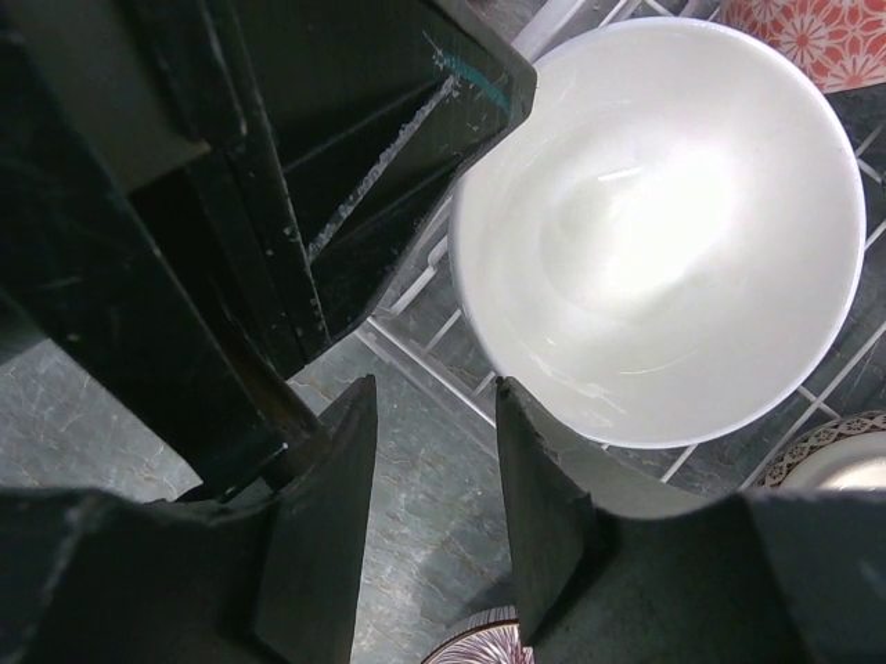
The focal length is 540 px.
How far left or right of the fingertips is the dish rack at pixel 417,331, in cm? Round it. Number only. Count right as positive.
-1
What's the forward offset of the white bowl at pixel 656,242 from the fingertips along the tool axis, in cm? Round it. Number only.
6
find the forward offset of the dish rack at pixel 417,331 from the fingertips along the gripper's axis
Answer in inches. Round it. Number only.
3
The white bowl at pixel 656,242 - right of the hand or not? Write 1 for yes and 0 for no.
1
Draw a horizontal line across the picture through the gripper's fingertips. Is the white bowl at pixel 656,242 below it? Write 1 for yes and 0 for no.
0
